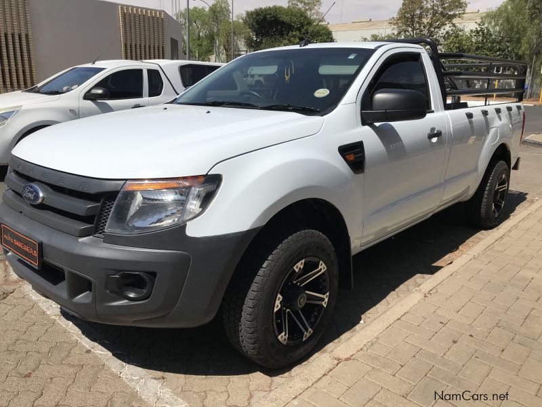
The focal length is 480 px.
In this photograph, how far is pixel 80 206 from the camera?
7.45 ft

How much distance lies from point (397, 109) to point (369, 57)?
568 millimetres

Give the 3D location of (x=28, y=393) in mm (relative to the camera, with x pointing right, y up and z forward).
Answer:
(-1268, -989, 2486)

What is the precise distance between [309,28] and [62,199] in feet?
191

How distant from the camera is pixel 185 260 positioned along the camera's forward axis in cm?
218

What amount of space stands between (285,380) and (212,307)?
67cm

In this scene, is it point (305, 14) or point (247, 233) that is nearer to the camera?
point (247, 233)

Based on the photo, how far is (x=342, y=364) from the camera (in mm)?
2682

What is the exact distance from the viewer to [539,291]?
370 centimetres

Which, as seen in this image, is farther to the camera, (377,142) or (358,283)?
(358,283)

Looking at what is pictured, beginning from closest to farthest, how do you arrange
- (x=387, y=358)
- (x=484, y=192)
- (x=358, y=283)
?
(x=387, y=358) < (x=358, y=283) < (x=484, y=192)

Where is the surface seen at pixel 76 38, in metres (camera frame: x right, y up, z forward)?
(-7.31, 6.21, 17.92)

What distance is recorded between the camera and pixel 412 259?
15.0ft

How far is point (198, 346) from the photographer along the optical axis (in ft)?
9.91

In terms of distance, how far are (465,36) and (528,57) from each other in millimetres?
5268

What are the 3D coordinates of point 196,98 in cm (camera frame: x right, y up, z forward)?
(-59, 83, 380)

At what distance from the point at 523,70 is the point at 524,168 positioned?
380 cm

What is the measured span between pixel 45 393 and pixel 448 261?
353 cm

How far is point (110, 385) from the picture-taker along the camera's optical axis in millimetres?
2572

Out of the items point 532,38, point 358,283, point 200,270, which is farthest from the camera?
point 532,38

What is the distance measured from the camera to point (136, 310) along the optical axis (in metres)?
2.25

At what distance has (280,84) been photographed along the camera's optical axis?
3508mm
